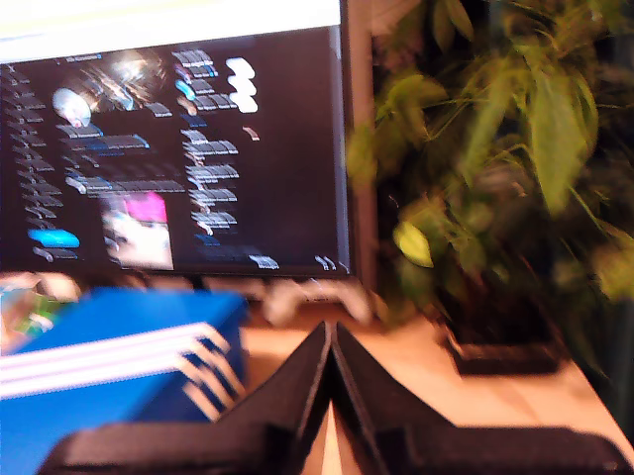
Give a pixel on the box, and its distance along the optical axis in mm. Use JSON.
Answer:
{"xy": [110, 376], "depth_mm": 389}

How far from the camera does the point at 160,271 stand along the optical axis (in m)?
0.60

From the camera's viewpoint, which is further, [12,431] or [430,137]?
[430,137]

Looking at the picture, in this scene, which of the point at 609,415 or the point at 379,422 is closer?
the point at 379,422

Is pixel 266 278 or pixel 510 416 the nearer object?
pixel 510 416

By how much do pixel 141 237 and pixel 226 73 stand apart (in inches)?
9.50

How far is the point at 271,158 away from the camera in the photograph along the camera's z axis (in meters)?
0.52

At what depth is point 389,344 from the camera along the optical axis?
603mm

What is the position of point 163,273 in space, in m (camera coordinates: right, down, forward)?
(-0.212, 0.048, 0.602)

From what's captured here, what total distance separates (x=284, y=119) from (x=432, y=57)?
0.691 feet

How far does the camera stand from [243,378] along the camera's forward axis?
54.0 centimetres

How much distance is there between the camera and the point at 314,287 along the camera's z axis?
2.247 ft

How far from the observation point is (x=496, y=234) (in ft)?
1.48

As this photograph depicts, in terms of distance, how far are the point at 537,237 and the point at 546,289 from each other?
0.275 ft

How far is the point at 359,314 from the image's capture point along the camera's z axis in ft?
2.16

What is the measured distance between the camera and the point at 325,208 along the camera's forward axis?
0.52 m

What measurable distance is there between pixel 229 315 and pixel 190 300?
0.06 m

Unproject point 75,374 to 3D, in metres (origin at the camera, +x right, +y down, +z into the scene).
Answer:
(-0.215, 0.120, 0.395)
